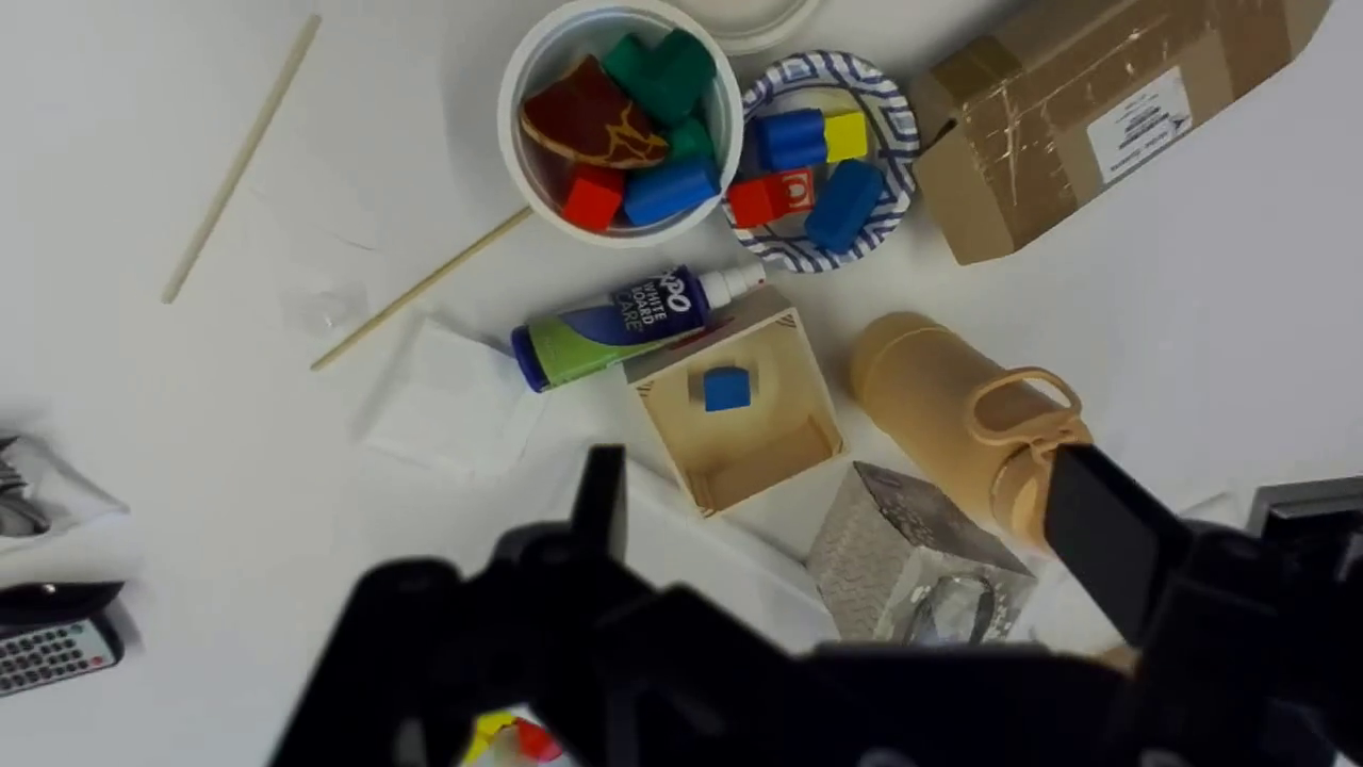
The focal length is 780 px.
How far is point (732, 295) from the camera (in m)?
0.580
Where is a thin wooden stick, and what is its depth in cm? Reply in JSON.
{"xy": [248, 152], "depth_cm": 51.7}
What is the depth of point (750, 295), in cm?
59.2
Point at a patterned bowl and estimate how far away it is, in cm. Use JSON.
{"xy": [825, 81], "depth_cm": 53.3}
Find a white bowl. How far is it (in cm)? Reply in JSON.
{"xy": [546, 49], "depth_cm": 48.9}
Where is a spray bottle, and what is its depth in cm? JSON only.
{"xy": [570, 344], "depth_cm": 55.4}
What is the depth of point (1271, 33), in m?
0.568
